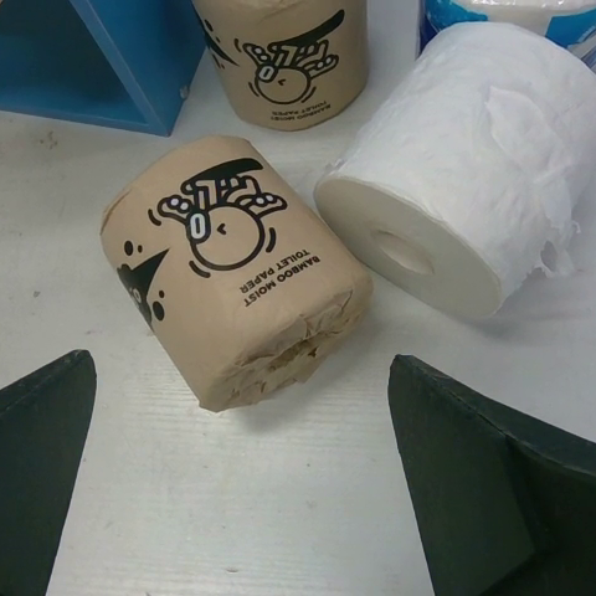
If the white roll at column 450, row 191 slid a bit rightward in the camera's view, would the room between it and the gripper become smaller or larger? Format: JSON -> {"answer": "larger"}
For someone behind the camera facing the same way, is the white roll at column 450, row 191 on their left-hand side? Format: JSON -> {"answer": "no"}
